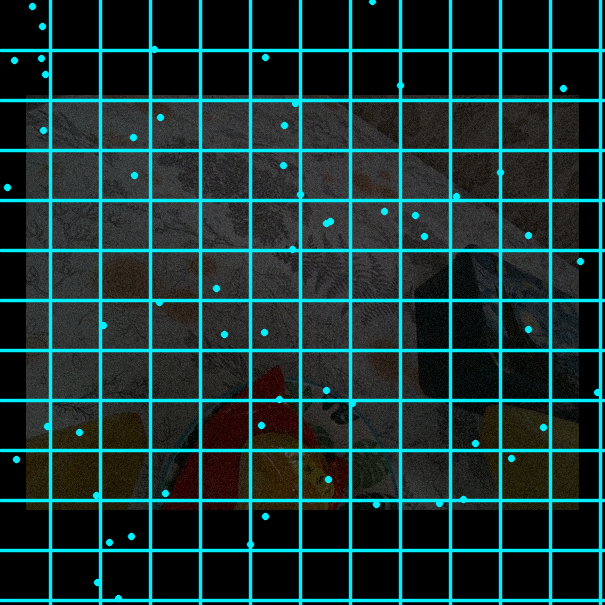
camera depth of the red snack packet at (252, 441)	0.17 m
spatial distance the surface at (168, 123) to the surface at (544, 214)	0.58 m
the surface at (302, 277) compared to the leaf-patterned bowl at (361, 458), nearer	the leaf-patterned bowl at (361, 458)
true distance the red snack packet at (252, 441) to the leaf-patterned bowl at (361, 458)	0.07 m
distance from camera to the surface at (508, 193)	0.54 m
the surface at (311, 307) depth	0.29 m
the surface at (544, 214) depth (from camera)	0.55 m
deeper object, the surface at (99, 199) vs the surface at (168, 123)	the surface at (168, 123)
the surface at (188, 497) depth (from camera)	0.14 m
